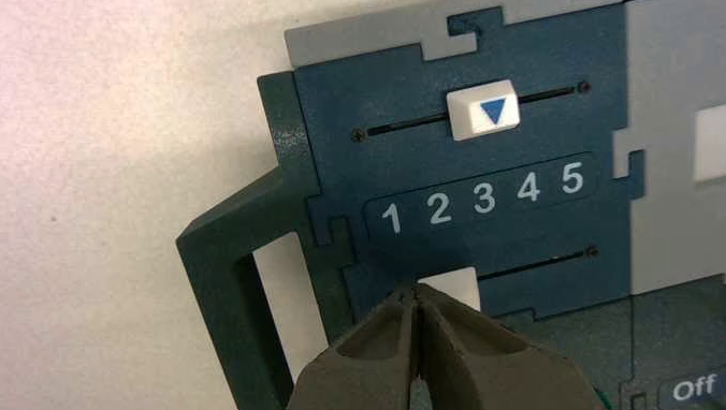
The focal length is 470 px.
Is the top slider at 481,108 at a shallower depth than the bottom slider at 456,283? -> yes
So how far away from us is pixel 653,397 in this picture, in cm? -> Somewhere near 17.5 cm.
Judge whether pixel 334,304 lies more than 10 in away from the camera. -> no
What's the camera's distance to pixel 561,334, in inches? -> 6.4 in.
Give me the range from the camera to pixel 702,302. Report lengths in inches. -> It's 6.5 in away.
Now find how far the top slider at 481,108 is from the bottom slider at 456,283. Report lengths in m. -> Somewhere around 0.059 m.
